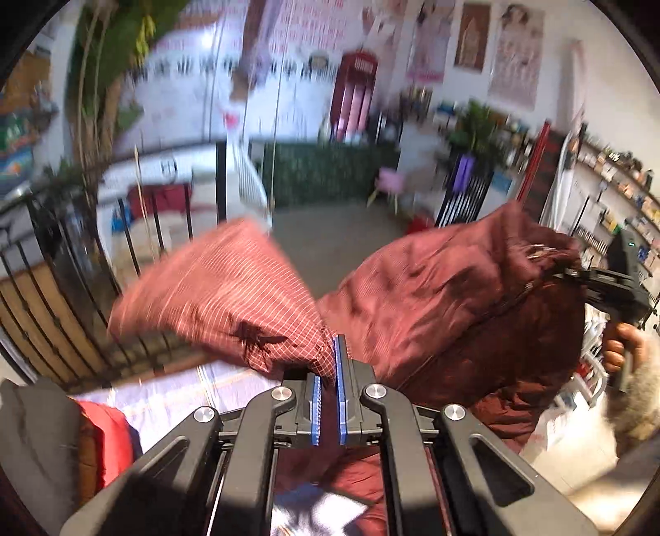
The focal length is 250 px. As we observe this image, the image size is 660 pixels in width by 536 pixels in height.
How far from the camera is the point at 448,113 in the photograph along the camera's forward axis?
2039 mm

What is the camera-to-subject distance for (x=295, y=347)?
94 mm

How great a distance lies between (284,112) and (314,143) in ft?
1.705

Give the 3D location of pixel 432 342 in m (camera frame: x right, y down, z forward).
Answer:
(0.068, 0.043, 0.150)

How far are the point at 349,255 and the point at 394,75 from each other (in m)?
2.524

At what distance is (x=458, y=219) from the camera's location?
6.791 feet

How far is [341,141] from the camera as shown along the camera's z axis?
2265 mm

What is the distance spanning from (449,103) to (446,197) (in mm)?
1358

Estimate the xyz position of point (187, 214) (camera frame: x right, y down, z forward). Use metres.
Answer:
(-0.849, -0.374, 1.322)

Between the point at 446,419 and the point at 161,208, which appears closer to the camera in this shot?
the point at 446,419

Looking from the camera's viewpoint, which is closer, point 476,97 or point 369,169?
point 476,97

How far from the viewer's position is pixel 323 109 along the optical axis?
7.689 ft

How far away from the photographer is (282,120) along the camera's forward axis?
7.107ft

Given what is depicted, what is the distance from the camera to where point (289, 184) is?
2.209 m

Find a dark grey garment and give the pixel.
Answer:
[37, 445]

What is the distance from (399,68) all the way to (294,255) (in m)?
2.742

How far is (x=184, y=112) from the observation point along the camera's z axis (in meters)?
1.547
